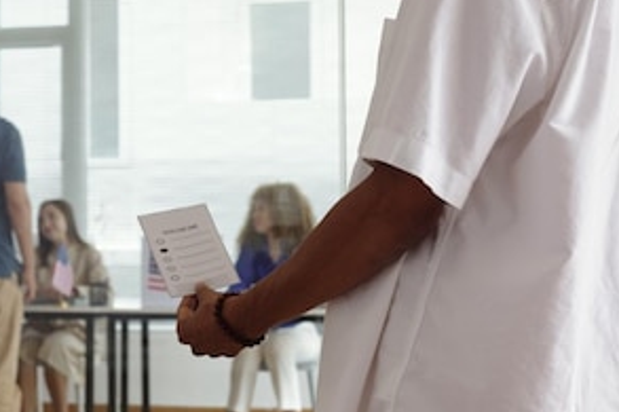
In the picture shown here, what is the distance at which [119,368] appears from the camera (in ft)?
20.5

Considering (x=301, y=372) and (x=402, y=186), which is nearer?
(x=402, y=186)

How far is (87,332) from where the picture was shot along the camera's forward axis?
5.83 meters

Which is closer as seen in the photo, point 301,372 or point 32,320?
point 32,320

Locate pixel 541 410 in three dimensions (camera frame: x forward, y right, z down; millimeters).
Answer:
(1208, 201, 178)

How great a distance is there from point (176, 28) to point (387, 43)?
502 cm

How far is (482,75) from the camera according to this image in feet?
3.92

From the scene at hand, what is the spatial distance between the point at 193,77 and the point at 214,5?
34 centimetres

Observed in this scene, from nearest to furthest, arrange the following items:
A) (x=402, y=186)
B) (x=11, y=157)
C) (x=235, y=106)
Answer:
(x=402, y=186) < (x=11, y=157) < (x=235, y=106)

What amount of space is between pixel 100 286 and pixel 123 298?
269mm

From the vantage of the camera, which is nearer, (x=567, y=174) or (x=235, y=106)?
(x=567, y=174)

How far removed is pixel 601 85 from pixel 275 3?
178 inches

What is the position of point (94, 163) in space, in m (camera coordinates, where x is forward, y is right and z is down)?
(6.09, -0.97, -0.19)

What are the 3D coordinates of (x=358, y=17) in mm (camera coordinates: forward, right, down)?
(6614, 230, -903)

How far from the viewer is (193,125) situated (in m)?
6.13

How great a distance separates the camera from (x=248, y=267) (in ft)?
18.8

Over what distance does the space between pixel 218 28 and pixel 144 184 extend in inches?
31.7

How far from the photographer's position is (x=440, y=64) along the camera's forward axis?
1.19 m

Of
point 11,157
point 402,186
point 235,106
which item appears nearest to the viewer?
point 402,186

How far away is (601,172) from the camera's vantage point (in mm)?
1246

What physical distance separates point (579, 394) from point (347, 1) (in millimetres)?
5638

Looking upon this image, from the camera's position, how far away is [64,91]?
5981 millimetres

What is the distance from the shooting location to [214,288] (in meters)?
1.44
